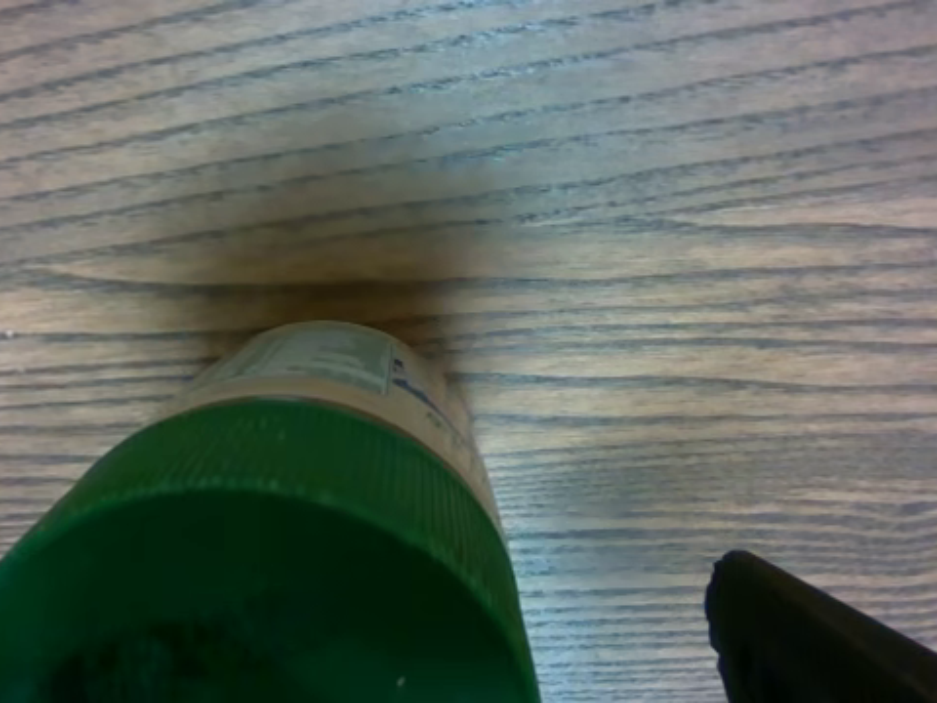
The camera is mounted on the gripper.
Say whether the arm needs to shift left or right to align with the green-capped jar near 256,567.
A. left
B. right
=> A
